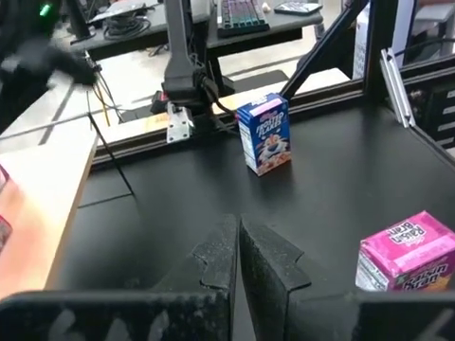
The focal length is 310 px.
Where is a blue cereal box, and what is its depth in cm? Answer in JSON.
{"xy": [264, 128], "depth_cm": 49.0}
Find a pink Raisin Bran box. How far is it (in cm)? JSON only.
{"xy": [409, 255], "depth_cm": 25.1}
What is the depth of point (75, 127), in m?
2.712
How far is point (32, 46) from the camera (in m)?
0.269
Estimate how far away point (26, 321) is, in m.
0.035
